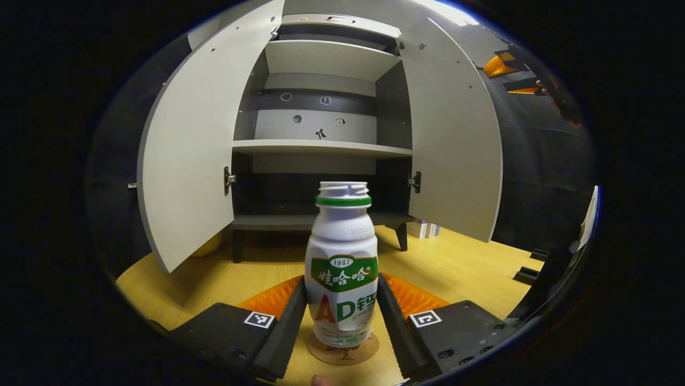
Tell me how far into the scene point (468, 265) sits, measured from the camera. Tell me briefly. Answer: Around 0.364 metres.
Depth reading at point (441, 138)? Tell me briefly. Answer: It's about 0.341 metres away.
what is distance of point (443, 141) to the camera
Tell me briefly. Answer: 0.334 metres or so.
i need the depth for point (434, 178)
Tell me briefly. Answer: 0.374 metres or so.
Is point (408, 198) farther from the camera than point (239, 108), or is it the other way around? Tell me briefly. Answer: Point (408, 198) is further away.
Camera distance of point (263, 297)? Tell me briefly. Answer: Approximately 0.091 metres.
